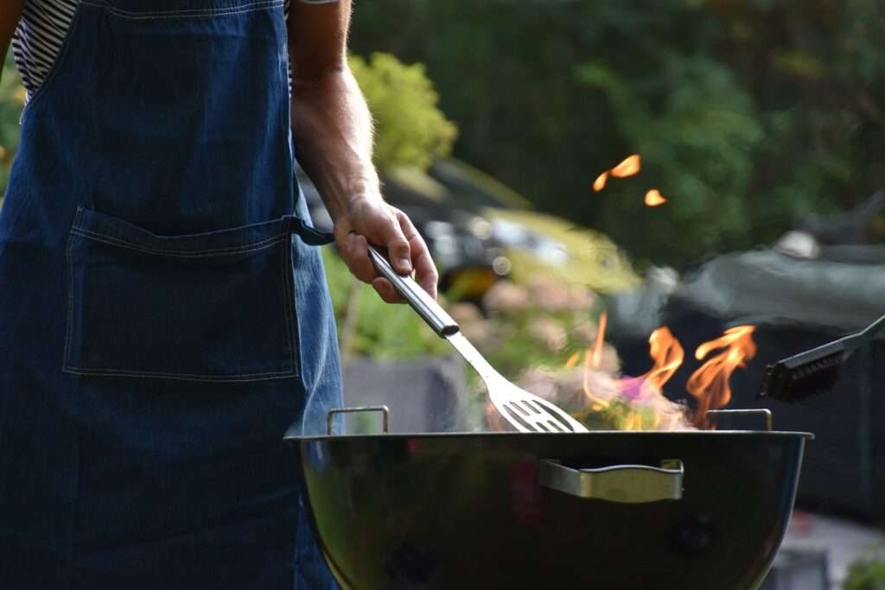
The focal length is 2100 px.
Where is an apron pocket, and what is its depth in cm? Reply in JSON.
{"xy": [181, 301], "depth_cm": 231.6}
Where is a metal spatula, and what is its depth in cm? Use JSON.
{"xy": [494, 382], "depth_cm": 217.8}
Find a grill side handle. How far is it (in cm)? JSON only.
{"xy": [617, 481], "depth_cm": 193.4}
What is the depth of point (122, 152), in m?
2.326
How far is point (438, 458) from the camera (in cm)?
200.3
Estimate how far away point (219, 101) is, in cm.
236.0
